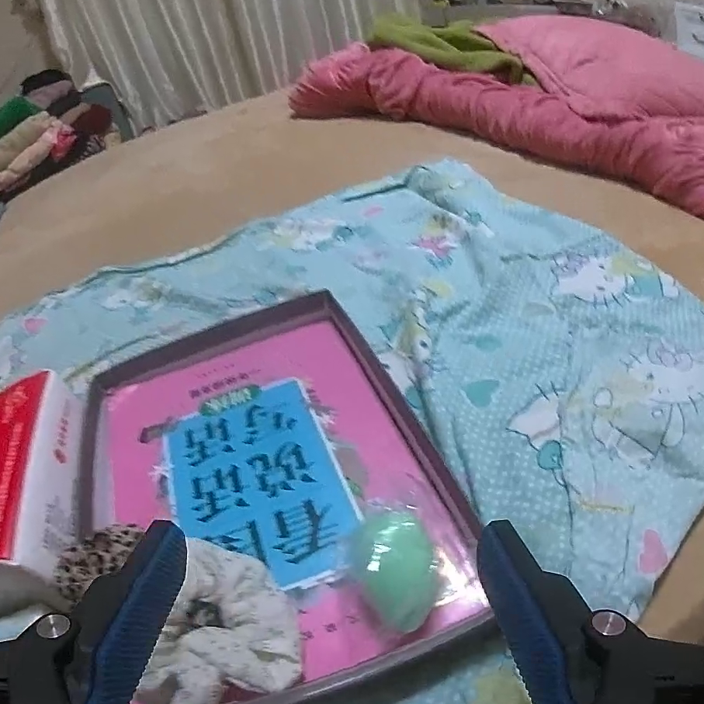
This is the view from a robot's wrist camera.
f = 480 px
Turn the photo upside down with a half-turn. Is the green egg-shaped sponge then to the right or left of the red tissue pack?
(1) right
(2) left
2
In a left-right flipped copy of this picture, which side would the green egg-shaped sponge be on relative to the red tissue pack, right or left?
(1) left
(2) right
1
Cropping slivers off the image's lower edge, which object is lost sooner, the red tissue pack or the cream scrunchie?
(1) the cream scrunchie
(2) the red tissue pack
1
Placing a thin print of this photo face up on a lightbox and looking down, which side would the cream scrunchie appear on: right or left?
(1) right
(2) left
2
